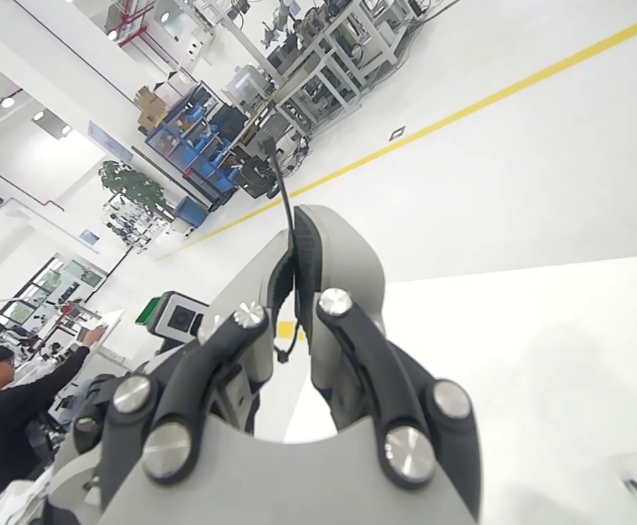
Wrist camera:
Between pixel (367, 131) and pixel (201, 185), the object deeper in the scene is pixel (201, 185).
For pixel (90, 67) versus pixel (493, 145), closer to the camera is pixel (493, 145).
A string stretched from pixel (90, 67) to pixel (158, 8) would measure 2.61m.
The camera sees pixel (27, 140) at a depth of 5.72m.
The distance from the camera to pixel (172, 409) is 0.07m.
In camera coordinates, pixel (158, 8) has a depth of 5.56m.
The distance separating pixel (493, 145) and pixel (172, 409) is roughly 1.90m.
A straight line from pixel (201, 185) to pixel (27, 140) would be 4.25m long.
